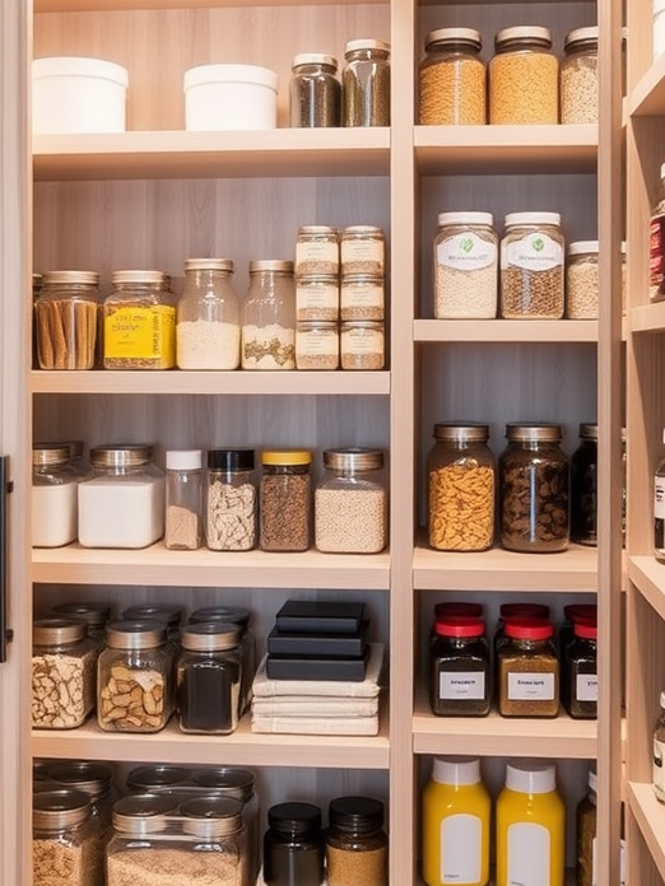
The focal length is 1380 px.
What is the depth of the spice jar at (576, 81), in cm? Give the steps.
Opposite edges: (579, 27), (578, 125)
Real size ≈ 17.5 cm
Apparent size = √((579 − 578)² + (125 − 27)²) = 98 px
Distance = focal length × real size ÷ apparent size = 1380 × 17.5 ÷ 98 = 246.4 cm
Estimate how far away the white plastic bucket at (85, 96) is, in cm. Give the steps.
Opposite edges: (31, 95), (127, 95)
Real size ≈ 17.7 cm
Apparent size = 127 − 31 = 96 px
Distance = focal length × real size ÷ apparent size = 1380 × 17.7 ÷ 96 = 254.4 cm
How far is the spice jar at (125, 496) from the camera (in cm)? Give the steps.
Opposite edges: (120, 444), (120, 549)
Real size ≈ 19.7 cm
Apparent size = 549 − 444 = 105 px
Distance = focal length × real size ÷ apparent size = 1380 × 19.7 ÷ 105 = 258.9 cm
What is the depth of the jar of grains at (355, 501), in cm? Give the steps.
Opposite edges: (351, 447), (351, 554)
Real size ≈ 19.6 cm
Apparent size = 554 − 447 = 107 px
Distance = focal length × real size ÷ apparent size = 1380 × 19.6 ÷ 107 = 252.8 cm
